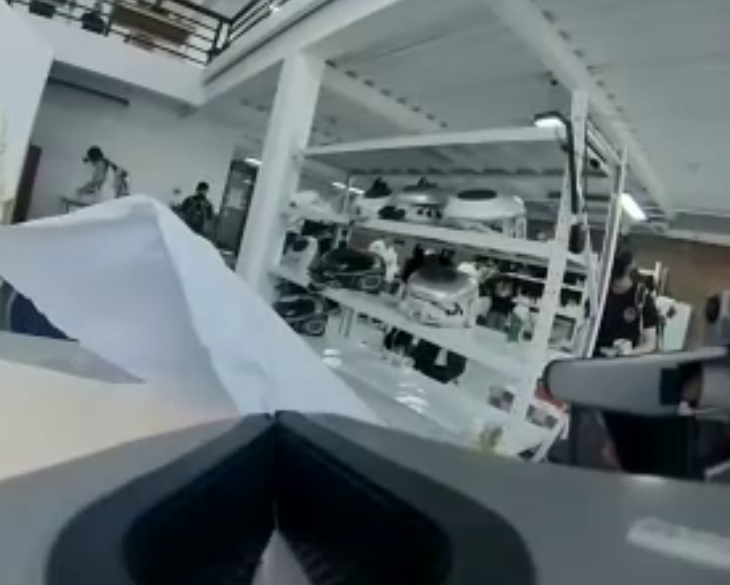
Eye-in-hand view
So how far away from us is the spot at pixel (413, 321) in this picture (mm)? 1811
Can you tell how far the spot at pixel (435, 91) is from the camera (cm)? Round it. 354
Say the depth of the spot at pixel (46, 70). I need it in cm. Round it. 217
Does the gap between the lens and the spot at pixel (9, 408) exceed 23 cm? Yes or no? yes
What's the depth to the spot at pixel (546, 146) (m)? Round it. 1.49
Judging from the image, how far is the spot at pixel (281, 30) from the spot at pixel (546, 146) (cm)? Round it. 244
